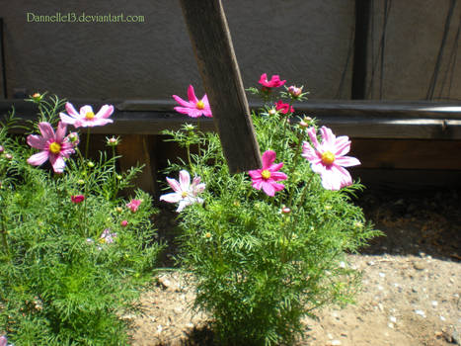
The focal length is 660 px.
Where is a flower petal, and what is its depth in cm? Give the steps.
Position in the image: (346, 161)
Endpoints: (335, 160), (359, 162)
Span in the image = sqrt((359 - 335)^2 + (162 - 160)^2) = 24 px
Actual span: about 2.8 cm
Distance = focal length * actual span / span in the image = 660 * 2.8 / 24 = 77.0 cm
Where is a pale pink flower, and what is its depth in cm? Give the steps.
Position in the image: (330, 158)
Endpoints: (314, 128), (344, 186)
Span in the image = sqrt((344 - 314)^2 + (186 - 128)^2) = 65 px
Actual span: about 7.2 cm
Distance = focal length * actual span / span in the image = 660 * 7.2 / 65 = 73.1 cm
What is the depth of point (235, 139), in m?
0.743
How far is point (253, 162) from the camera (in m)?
0.753
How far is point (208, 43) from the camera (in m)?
0.698
